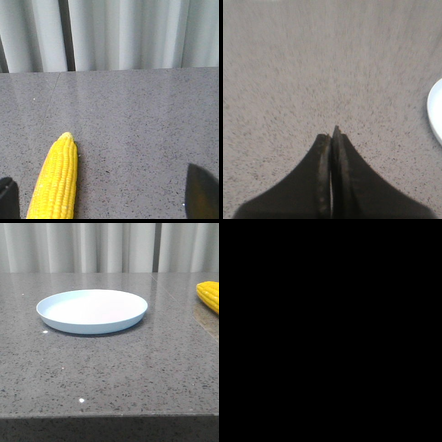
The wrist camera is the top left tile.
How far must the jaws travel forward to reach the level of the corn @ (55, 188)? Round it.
16 centimeters more.
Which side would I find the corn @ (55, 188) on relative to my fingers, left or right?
Left!
